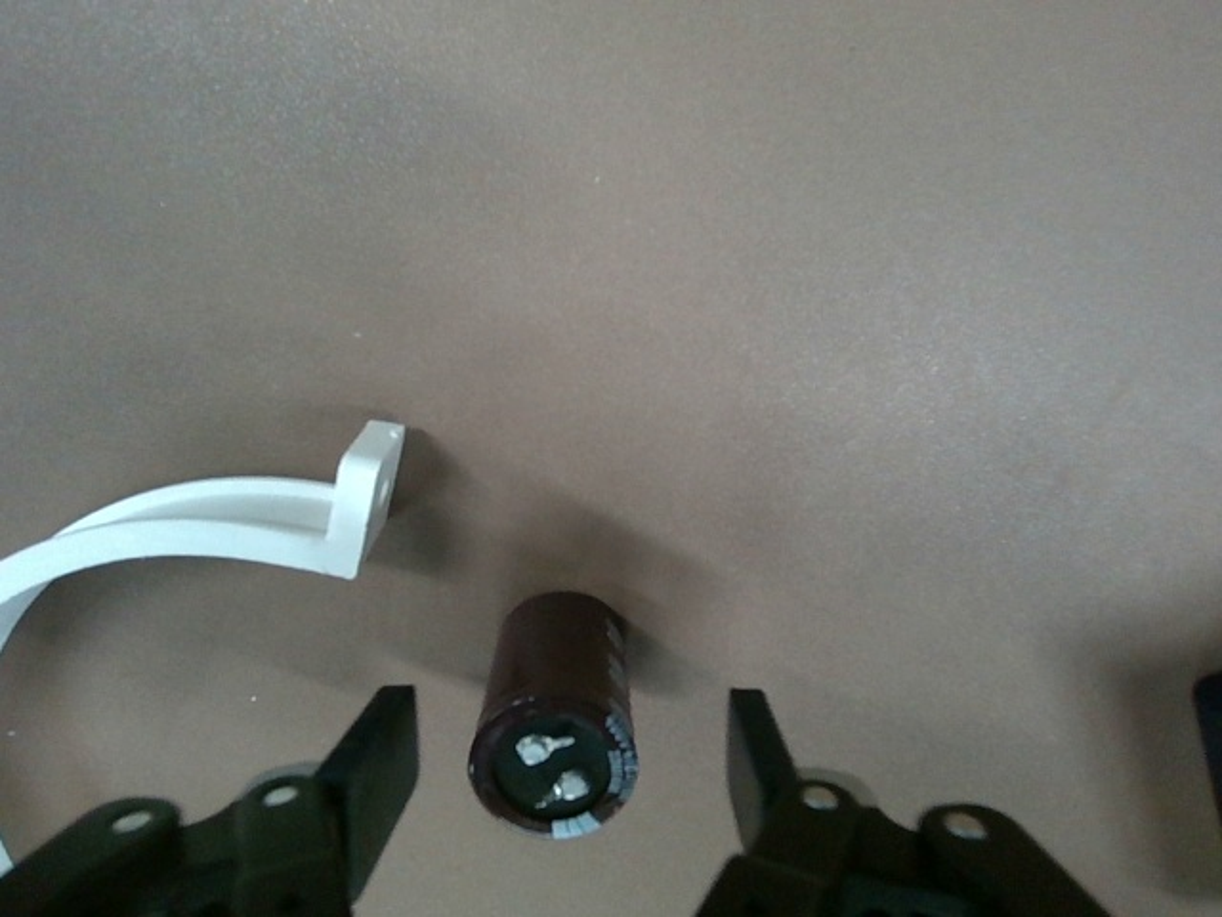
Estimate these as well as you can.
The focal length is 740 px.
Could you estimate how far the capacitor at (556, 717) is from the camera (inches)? 4.8 in
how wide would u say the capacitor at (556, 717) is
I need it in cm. 2.7 cm
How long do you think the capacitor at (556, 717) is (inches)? 1.9 in
